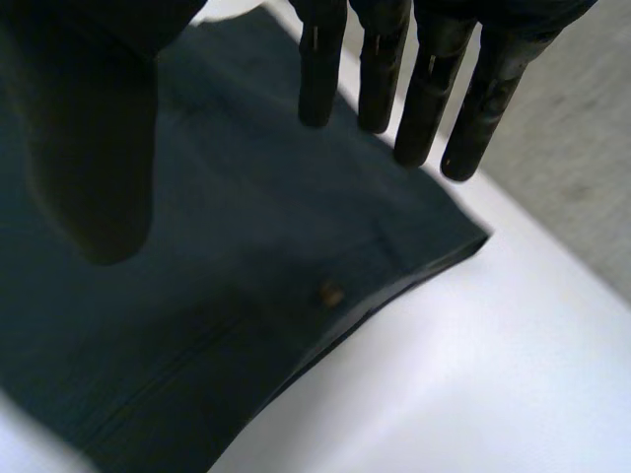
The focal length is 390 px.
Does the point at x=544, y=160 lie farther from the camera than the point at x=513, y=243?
Yes.

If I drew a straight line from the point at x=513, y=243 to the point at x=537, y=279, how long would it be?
5.6 centimeters.

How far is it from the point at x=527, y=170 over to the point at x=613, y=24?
21.3 centimeters.

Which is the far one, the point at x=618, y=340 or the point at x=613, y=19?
The point at x=613, y=19.

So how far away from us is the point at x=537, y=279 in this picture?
45.4 centimeters.

